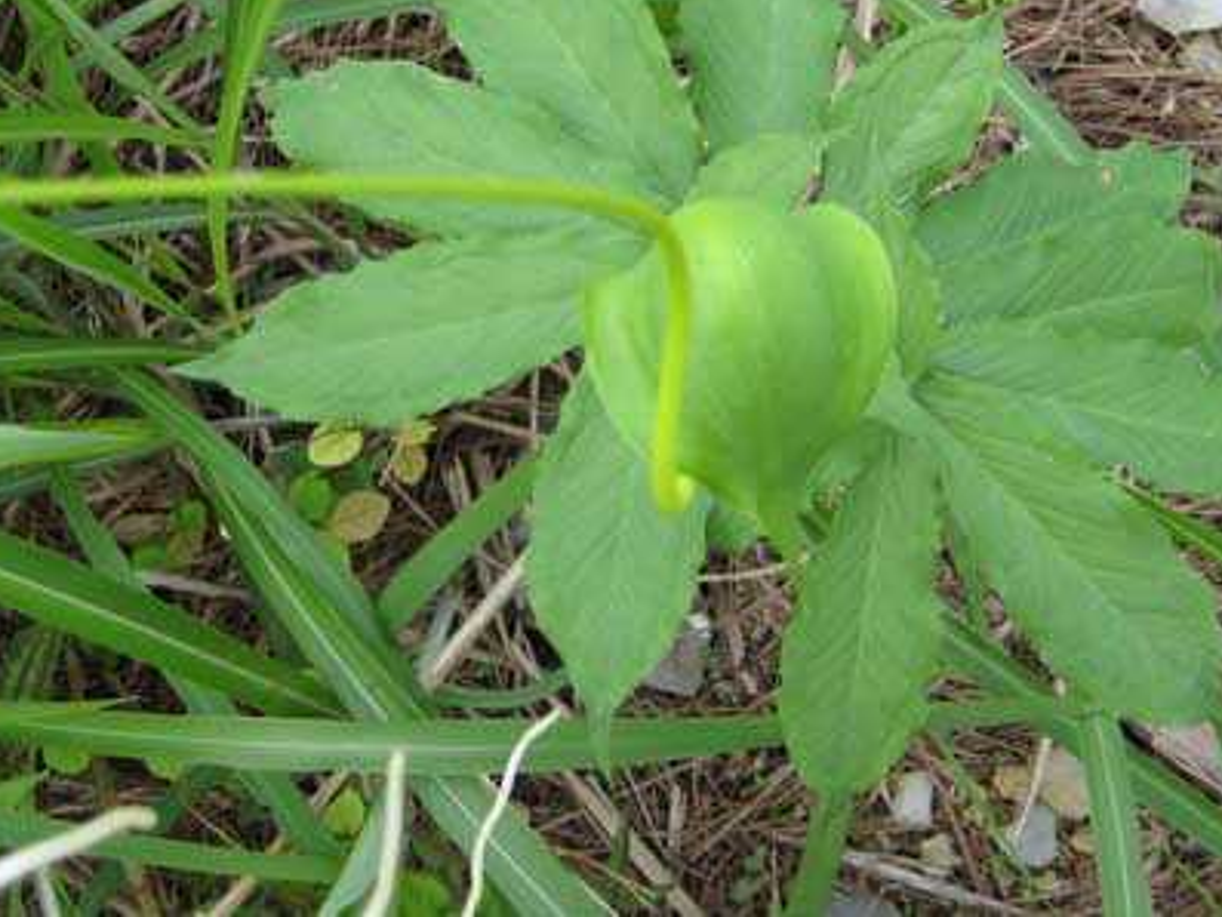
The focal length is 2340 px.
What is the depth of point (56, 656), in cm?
81.4
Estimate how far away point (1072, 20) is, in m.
0.908
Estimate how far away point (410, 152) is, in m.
0.591
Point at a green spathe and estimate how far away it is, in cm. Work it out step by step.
Position in the image: (752, 346)
Endpoints: (663, 503), (835, 207)
Apparent size = √((835 − 663)² + (503 − 207)²) = 342 px
True size ≈ 6.3 cm
Depth = focal length × true size ÷ apparent size = 2340 × 6.3 ÷ 342 = 43.1 cm
